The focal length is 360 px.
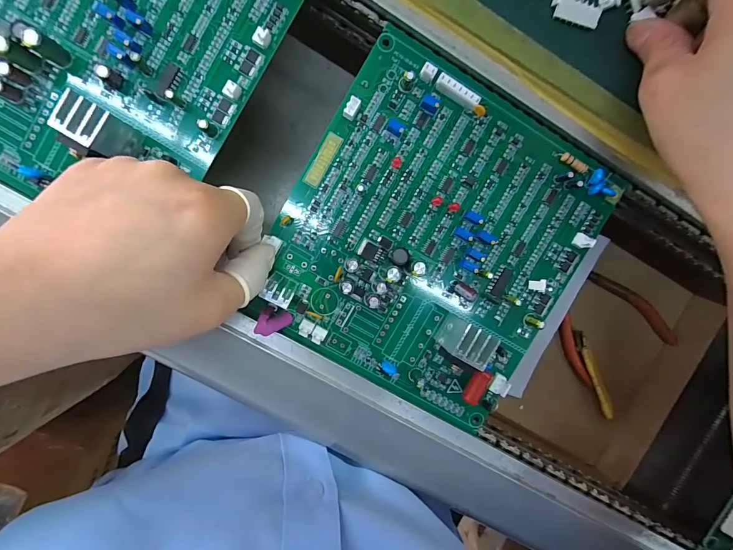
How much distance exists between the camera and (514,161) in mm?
226

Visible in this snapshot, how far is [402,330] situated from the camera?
232 mm

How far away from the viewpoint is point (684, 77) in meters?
0.17

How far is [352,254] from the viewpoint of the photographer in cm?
22.5

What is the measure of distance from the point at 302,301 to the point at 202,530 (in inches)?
4.75

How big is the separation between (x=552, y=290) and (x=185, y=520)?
236 millimetres

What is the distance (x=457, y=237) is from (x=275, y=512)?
0.593 ft

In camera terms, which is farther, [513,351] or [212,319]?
[513,351]

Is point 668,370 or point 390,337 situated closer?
point 390,337

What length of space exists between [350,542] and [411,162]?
210 mm

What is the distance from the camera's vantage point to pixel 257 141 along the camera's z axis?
0.31 m

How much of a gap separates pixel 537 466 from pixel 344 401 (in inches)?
5.71

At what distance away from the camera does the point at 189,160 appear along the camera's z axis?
0.695 ft

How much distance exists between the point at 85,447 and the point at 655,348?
100.2cm

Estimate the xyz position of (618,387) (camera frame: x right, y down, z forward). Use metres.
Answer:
(0.261, 0.116, 0.377)

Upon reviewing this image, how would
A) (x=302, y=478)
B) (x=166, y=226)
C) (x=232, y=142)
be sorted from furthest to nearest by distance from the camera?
(x=232, y=142)
(x=302, y=478)
(x=166, y=226)

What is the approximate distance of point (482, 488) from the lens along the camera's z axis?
23.1 cm

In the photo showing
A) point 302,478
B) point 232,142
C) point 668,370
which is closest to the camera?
point 302,478

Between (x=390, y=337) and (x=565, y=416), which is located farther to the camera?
(x=565, y=416)

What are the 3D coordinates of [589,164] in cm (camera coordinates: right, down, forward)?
(14.3, -7.1, 23.3)

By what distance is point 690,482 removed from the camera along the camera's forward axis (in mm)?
340

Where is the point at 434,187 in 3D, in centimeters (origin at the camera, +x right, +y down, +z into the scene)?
(4.2, -5.4, 22.4)

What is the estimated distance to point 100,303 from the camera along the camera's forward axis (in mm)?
129
